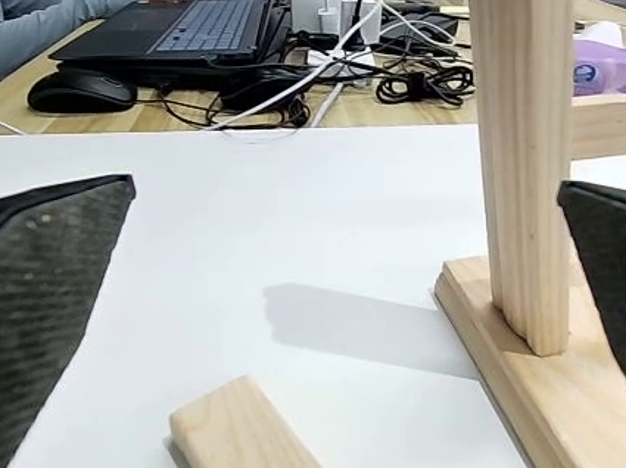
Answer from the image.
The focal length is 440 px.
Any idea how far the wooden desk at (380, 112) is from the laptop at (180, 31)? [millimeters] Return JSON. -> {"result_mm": 357}
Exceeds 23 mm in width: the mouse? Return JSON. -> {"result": true}
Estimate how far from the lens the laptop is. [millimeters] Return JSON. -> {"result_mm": 680}
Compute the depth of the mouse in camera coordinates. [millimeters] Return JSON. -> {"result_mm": 496}
